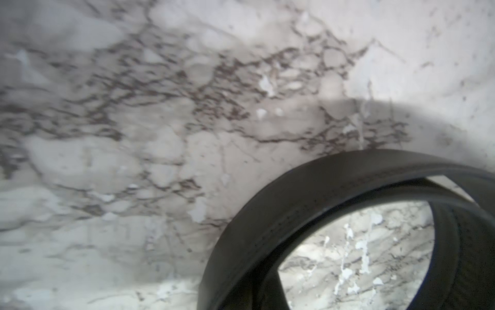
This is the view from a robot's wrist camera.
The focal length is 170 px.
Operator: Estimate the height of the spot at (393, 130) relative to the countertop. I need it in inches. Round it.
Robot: 0 inches.
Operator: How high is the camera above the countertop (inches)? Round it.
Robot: 3 inches.
